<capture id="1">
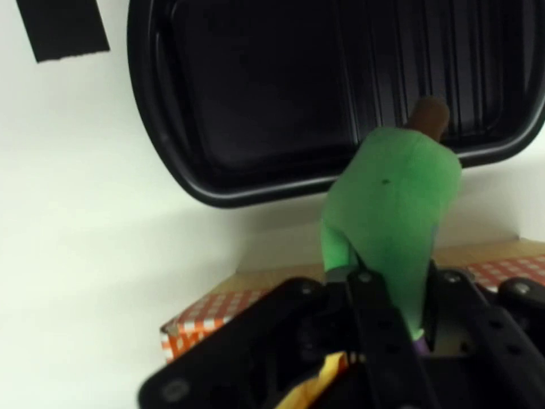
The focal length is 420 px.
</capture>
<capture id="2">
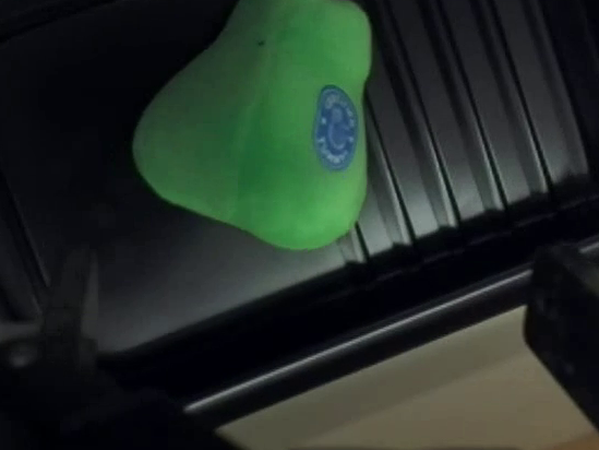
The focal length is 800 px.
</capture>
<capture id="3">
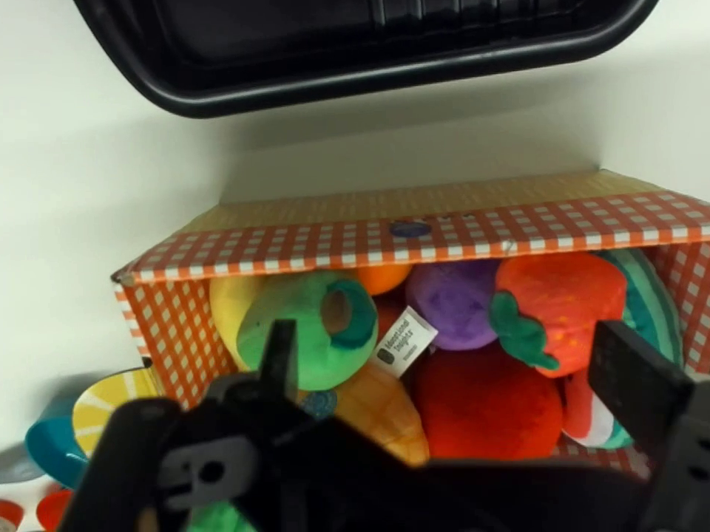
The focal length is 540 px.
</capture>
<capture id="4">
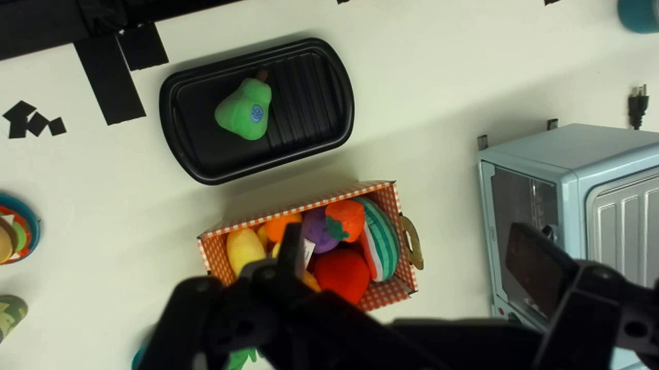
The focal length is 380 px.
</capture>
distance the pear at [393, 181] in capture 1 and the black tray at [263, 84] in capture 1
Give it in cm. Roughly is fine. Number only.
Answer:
16
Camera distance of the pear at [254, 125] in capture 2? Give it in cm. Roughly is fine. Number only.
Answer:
21
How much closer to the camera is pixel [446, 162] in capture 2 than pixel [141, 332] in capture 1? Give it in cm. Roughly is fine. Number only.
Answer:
7
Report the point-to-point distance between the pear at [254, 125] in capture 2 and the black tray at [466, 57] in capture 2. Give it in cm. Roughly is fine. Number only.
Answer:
10
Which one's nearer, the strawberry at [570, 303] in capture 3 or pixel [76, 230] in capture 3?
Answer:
strawberry at [570, 303] in capture 3
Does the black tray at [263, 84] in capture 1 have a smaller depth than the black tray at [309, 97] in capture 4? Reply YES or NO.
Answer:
YES
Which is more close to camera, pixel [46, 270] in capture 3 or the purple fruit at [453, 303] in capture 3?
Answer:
purple fruit at [453, 303] in capture 3
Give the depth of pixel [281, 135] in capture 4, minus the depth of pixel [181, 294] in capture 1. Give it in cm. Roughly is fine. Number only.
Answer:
20
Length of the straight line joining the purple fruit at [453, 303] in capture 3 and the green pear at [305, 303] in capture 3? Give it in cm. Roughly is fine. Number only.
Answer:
8
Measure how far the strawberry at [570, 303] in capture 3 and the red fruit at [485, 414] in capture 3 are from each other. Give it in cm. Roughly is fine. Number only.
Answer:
9
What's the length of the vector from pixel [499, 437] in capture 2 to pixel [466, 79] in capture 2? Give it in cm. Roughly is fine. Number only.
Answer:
14
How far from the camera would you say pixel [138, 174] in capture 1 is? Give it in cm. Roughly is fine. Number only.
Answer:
31
